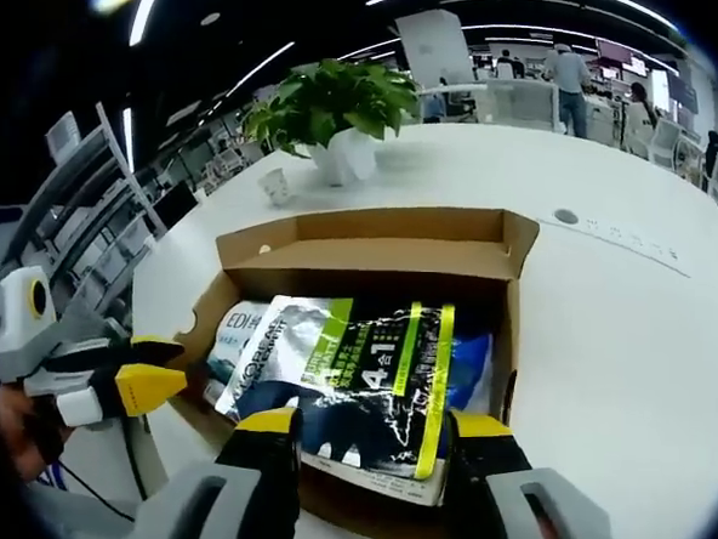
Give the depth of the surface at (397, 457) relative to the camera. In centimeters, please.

10.5 cm.

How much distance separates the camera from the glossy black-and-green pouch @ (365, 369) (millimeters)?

151 mm.

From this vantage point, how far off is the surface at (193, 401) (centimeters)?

20.3 cm.

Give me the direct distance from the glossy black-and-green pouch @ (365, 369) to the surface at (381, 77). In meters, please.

0.522 m.

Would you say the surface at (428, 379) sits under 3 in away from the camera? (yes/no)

No.

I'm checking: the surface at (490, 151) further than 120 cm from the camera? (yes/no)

No.

